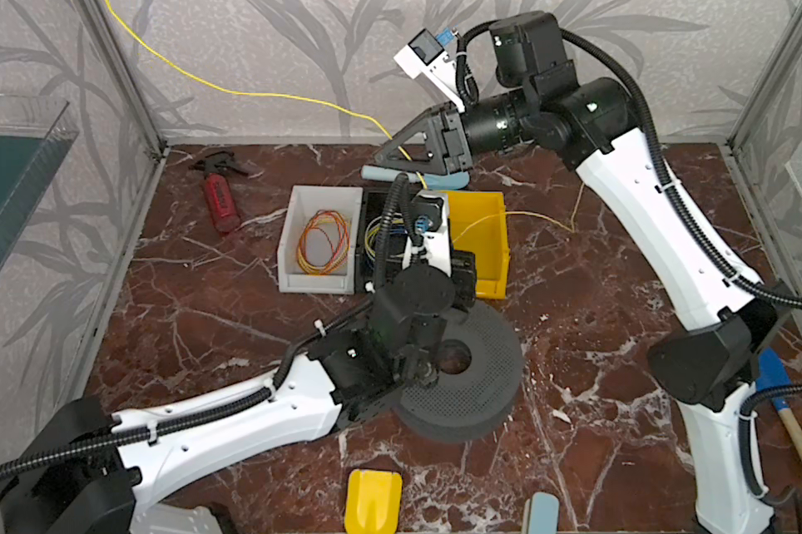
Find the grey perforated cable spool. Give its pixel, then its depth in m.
(489, 385), 0.847 m
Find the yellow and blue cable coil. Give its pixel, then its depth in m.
(398, 234), 1.081 m
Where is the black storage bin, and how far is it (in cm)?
(373, 203), 104.3 cm
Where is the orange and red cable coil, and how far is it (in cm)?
(322, 246), 101.3 cm
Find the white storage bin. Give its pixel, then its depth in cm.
(320, 239), 101.5 cm
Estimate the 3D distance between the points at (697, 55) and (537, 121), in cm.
71.3
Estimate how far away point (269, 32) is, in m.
1.088
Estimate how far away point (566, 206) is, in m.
1.147
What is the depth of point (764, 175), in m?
1.216
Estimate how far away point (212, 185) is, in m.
1.114
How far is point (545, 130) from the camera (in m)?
0.574
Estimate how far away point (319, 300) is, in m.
1.009
